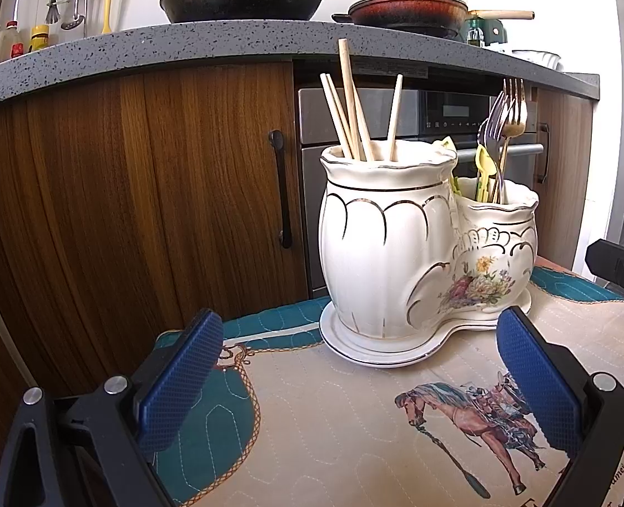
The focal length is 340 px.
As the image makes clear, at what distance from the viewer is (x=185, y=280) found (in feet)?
1.38

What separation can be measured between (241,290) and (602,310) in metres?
0.43

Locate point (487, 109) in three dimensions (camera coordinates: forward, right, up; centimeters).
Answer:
(54.6, 33.0, 27.2)

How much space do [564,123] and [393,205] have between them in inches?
34.87

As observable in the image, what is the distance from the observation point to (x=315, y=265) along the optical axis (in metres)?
0.50

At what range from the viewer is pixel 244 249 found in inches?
17.40

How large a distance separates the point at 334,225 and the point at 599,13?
1214 millimetres

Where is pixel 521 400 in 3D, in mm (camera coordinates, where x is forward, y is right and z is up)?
(186, 138, -105)

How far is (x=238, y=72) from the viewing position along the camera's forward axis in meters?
0.36

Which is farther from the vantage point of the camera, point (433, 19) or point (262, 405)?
point (433, 19)

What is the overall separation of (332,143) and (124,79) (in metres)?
0.28

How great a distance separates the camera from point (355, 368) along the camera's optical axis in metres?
0.24

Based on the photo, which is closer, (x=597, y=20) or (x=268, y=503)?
(x=268, y=503)

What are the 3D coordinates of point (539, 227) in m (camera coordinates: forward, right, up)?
(0.775, 0.613, 0.058)

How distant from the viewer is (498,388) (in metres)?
0.20

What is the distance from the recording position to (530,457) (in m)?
0.14

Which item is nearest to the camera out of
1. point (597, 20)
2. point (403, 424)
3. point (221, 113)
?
point (403, 424)

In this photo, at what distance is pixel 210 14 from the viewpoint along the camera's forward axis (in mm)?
492

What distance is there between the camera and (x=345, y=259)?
0.20m

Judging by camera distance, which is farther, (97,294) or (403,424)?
(97,294)

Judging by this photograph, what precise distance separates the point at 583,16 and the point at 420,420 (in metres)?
1.27

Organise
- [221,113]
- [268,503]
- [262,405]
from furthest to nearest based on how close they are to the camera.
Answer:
[221,113] → [262,405] → [268,503]

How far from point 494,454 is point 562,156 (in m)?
0.92
